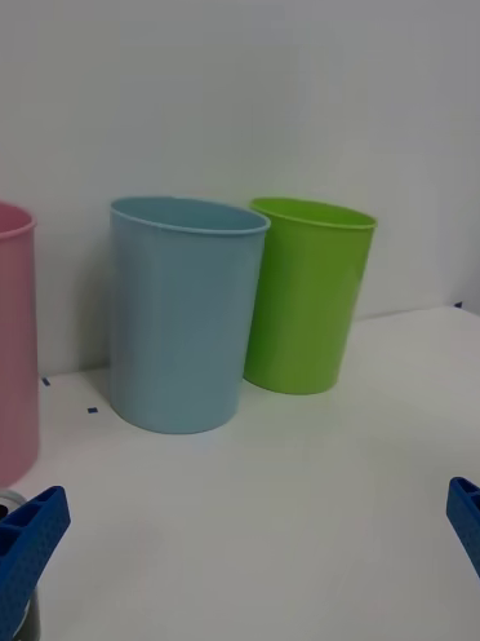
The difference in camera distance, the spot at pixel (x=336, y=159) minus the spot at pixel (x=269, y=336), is twelve centimetres.
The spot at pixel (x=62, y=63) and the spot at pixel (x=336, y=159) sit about thirty-nine centimetres from each other.
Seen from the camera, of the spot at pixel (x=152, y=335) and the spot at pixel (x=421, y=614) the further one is the spot at pixel (x=152, y=335).
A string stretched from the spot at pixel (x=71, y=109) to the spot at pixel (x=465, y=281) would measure eighty-six centimetres.
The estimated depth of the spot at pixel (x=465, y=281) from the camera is one hundred eight centimetres.
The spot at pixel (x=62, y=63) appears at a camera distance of fifty-two centimetres.
